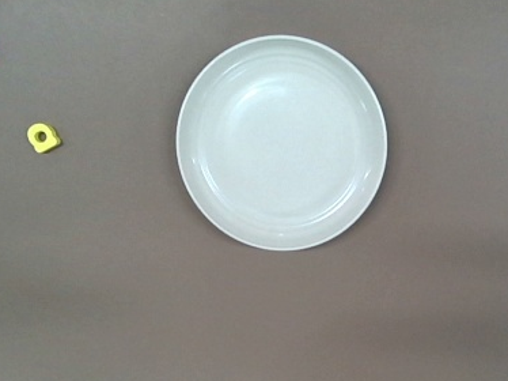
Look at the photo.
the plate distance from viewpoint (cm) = 51.0
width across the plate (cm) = 19.7
